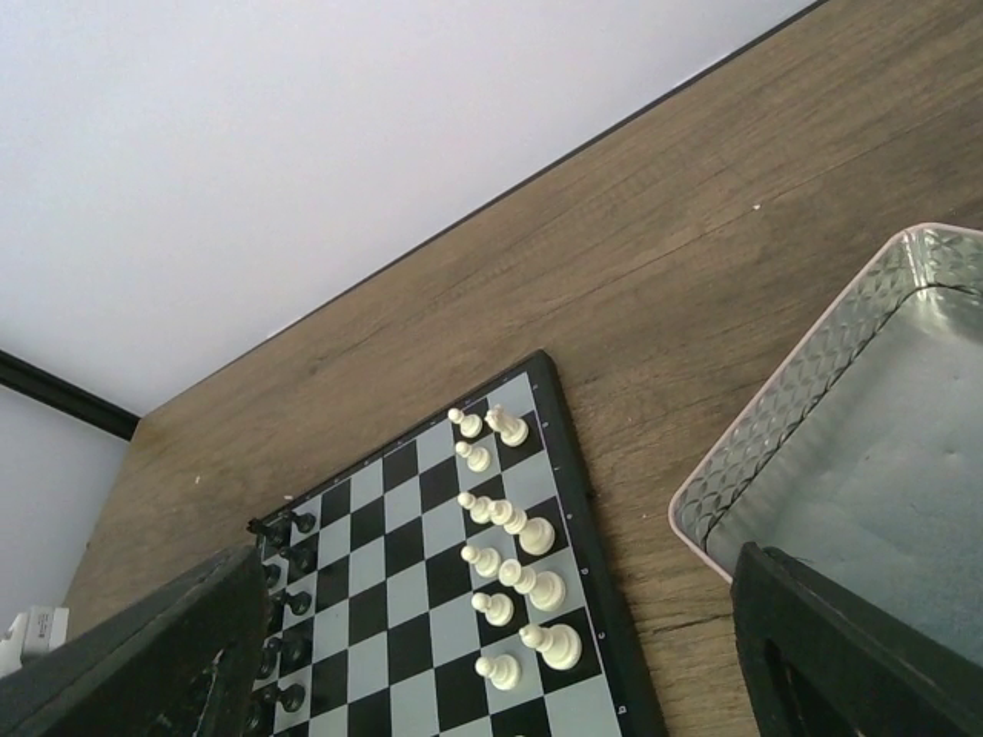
On which side, left or right, of the fingers is the board at [421, 614]?
(a) left
(b) right
=> a
What's the approach-axis offset to the board at [421, 614] from the fingertips?
(a) 0.098 m
(b) 0.180 m
(c) 0.054 m
=> b
